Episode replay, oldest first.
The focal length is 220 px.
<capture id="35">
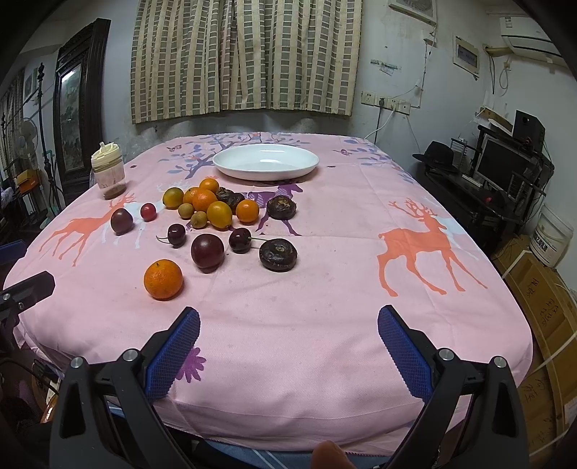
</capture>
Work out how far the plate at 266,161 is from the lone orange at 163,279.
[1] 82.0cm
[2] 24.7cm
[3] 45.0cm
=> 3
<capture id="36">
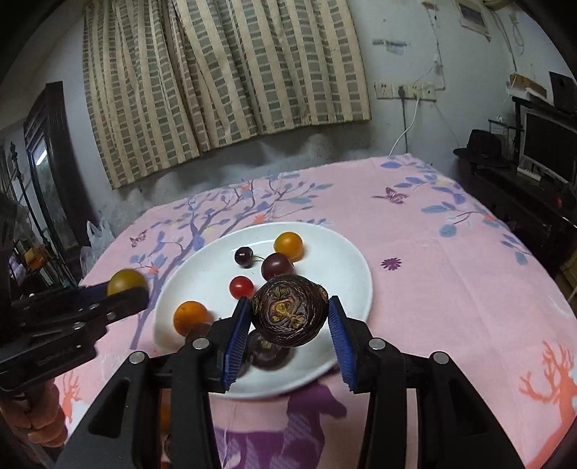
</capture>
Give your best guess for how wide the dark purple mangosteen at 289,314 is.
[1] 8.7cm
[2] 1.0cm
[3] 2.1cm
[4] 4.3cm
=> 4
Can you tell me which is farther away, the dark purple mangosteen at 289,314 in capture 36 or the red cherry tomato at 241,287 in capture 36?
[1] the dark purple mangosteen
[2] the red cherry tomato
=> 2
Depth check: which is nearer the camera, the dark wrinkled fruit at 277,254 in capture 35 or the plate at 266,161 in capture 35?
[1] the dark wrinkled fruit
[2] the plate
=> 1
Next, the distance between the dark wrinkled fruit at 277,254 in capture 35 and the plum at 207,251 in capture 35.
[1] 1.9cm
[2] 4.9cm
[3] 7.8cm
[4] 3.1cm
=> 3
